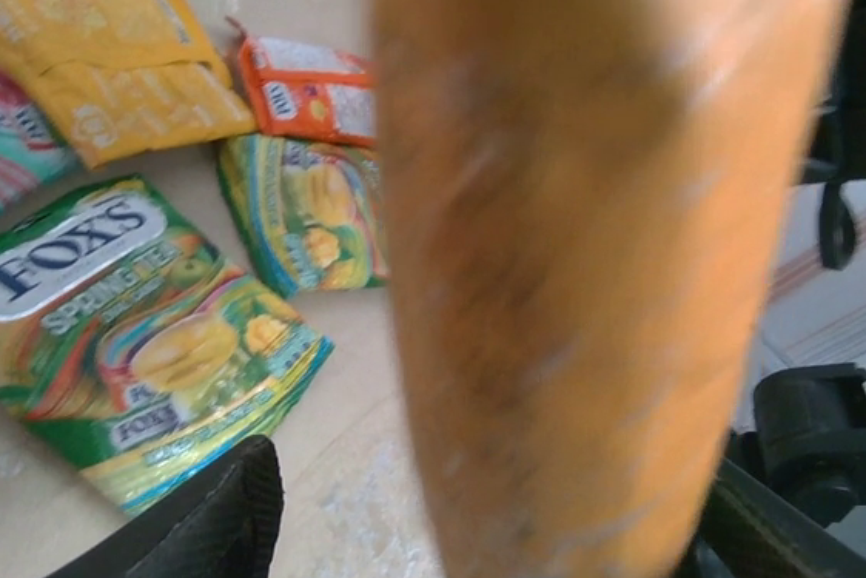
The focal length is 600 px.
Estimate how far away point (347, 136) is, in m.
0.442
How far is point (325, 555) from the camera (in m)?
0.292
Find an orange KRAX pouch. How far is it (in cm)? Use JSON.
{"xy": [308, 90], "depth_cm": 44.7}
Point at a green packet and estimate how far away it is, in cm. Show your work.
Position in the image: (124, 342)
Opposite edges: (38, 435), (206, 240)
Span in the image = sqrt((206 - 38)^2 + (435 - 240)^2) = 257 px
Actual span ≈ 12.1 cm
Distance from the camera = focal length * actual span / span in the image = 600 * 12.1 / 257 = 28.2 cm
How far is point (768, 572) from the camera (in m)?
0.063
